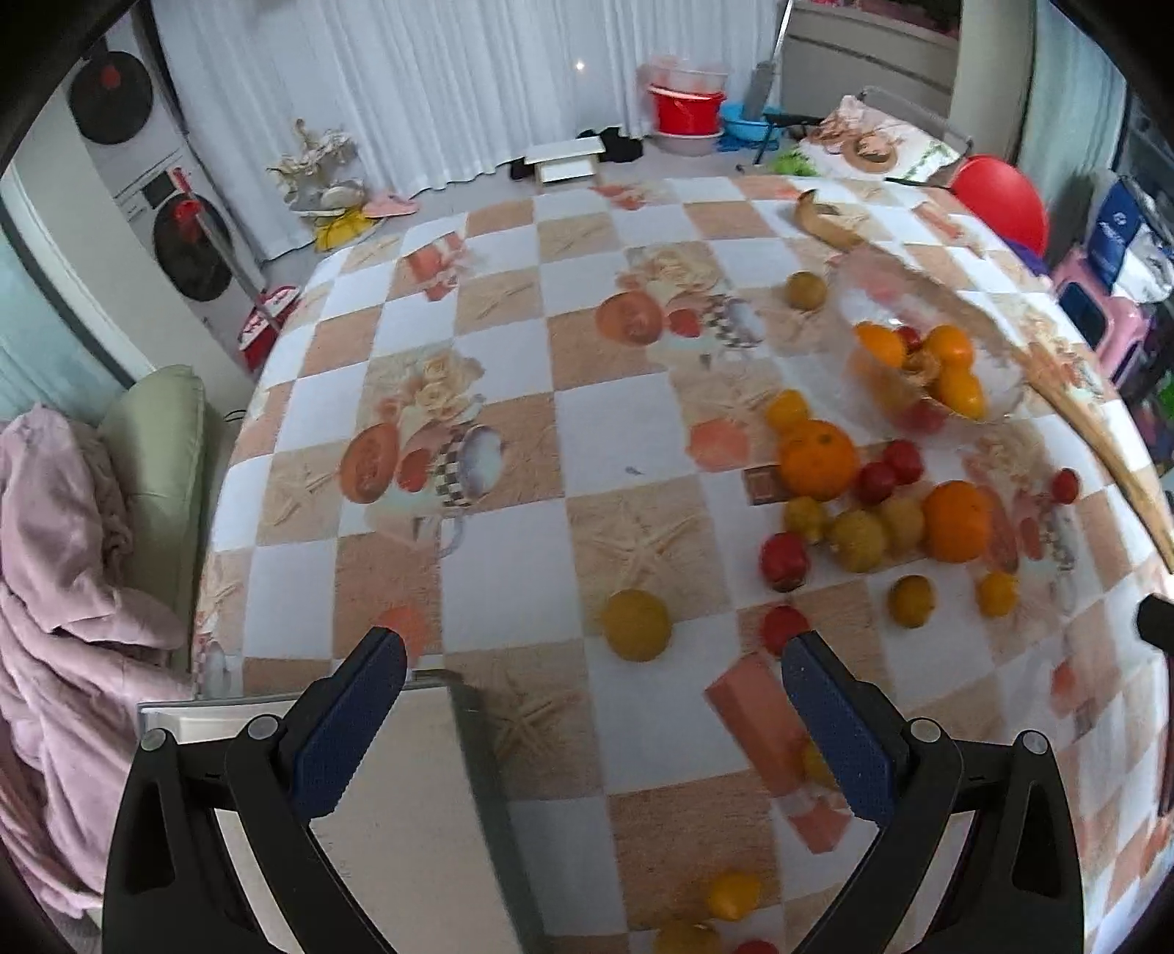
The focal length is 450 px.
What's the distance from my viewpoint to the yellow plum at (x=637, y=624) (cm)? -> The depth is 16 cm.
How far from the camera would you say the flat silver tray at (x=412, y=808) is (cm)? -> 14 cm.
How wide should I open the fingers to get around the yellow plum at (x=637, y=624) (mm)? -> Best guess: 26 mm.
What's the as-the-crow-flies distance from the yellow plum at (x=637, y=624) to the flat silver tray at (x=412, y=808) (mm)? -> About 120 mm apart.
